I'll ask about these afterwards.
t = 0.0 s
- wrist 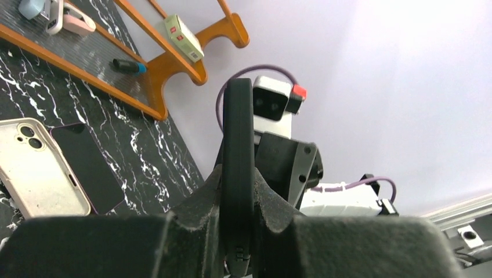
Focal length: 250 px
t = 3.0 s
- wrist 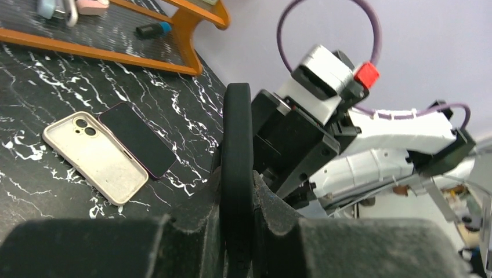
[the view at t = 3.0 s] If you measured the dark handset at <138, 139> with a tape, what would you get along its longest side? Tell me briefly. 14.7 centimetres, roughly.
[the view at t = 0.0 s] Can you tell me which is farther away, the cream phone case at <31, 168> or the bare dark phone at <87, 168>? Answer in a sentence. The bare dark phone sits farther back.
